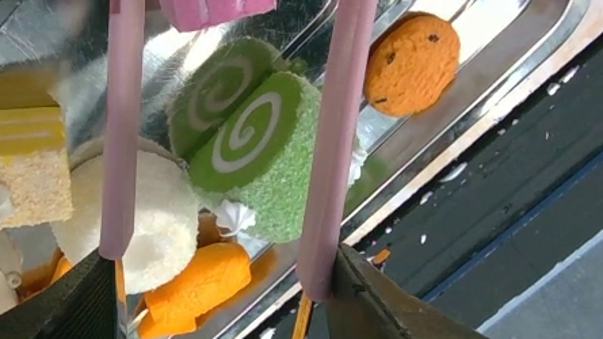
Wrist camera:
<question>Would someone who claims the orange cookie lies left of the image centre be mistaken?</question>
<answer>Yes.</answer>
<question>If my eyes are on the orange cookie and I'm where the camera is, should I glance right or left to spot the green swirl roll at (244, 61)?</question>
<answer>Left.</answer>
